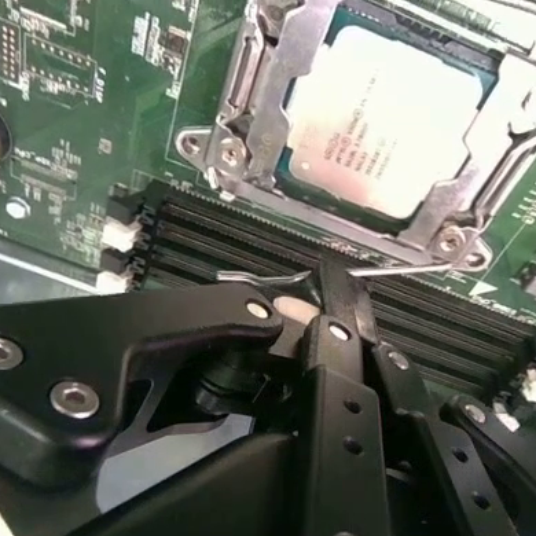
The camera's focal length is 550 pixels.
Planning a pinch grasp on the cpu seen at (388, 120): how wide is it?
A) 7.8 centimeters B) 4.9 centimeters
B)
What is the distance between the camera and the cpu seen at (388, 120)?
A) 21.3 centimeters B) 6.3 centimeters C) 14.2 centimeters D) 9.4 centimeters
C)
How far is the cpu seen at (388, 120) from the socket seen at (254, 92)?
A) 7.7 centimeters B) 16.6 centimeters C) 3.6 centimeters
C)
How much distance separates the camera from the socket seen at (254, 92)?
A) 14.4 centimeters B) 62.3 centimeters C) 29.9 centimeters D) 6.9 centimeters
A)
